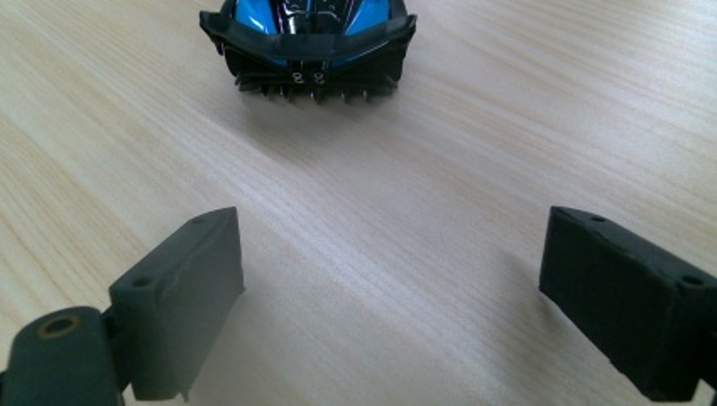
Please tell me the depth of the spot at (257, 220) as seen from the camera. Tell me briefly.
Seen from the camera, the spot at (257, 220) lies at a depth of 4.6 inches.
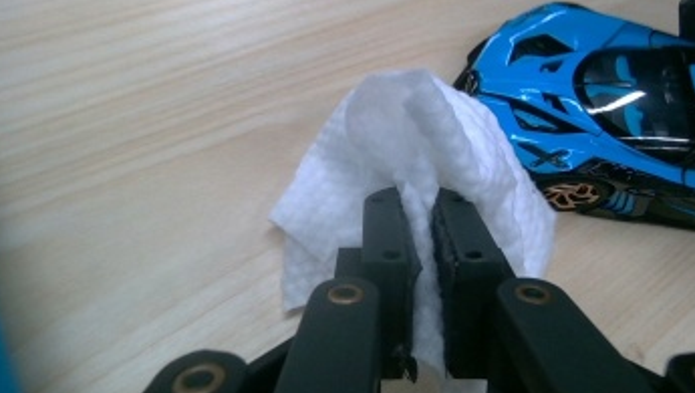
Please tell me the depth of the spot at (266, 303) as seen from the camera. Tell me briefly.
Seen from the camera, the spot at (266, 303) lies at a depth of 4.4 inches.
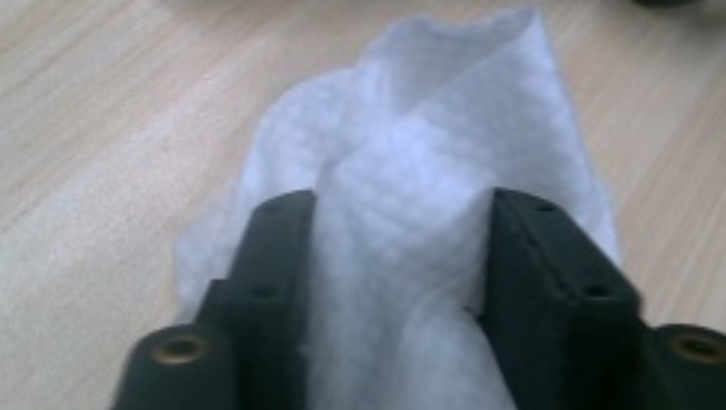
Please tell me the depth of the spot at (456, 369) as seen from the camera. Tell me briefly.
Seen from the camera, the spot at (456, 369) lies at a depth of 3.4 inches.
